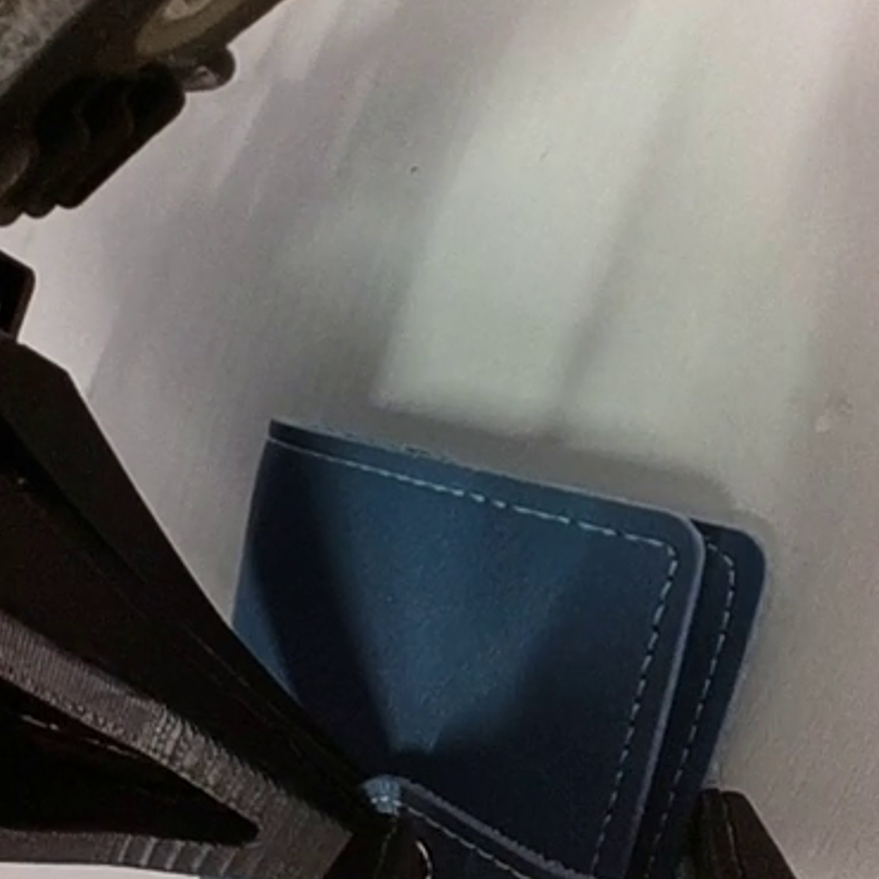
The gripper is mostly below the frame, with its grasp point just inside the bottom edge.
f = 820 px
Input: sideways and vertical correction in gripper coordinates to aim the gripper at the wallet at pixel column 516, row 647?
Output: left by 0.1 inches; up by 0.9 inches
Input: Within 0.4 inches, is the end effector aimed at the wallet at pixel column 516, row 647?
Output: no
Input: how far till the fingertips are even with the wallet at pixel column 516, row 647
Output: around 0.6 inches
